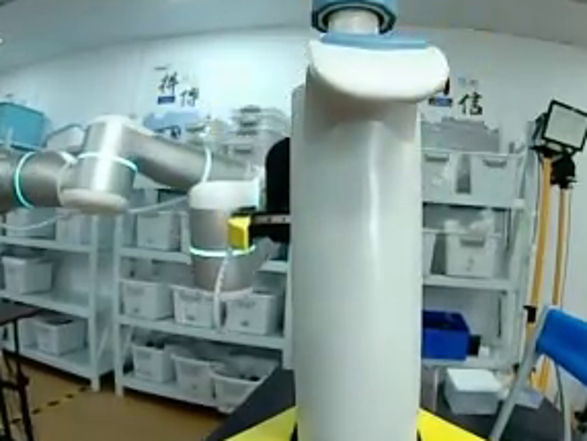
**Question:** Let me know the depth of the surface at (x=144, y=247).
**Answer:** The range from the camera to the surface at (x=144, y=247) is 2.59 meters.

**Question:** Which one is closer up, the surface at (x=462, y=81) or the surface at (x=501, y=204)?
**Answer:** Comparing how far the surface at (x=462, y=81) and the surface at (x=501, y=204) are from the camera, the nearer is the surface at (x=501, y=204).

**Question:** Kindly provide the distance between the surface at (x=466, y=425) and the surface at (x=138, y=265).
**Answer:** The surface at (x=138, y=265) lies at a distance from the surface at (x=466, y=425) of about 2.72 meters.

